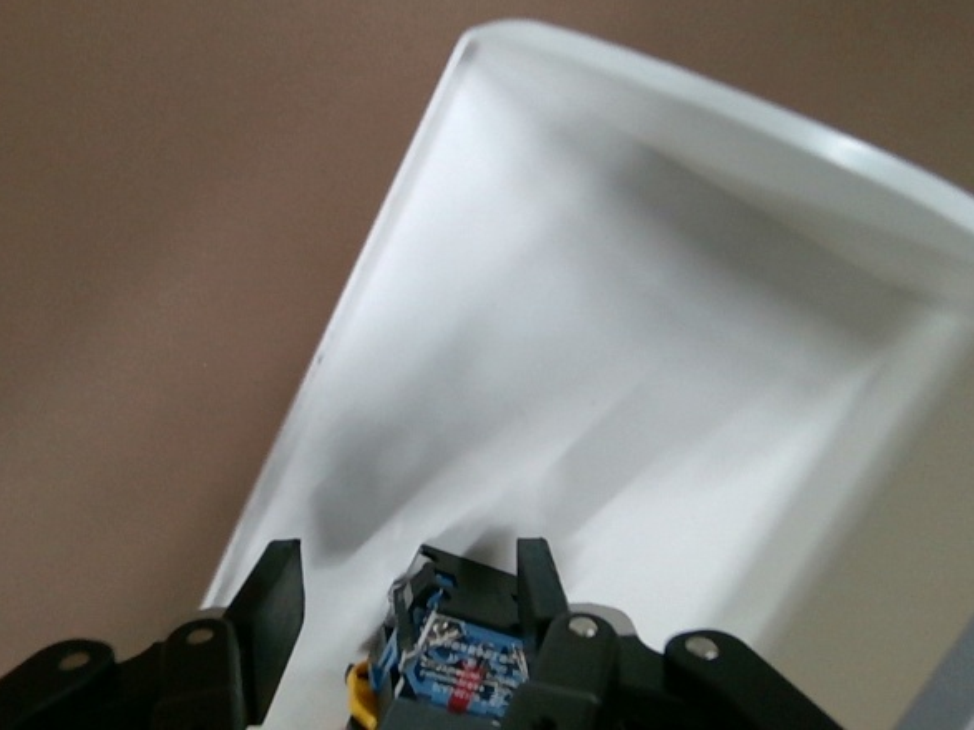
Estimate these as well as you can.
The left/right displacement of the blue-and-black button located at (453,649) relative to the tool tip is 1 cm right.
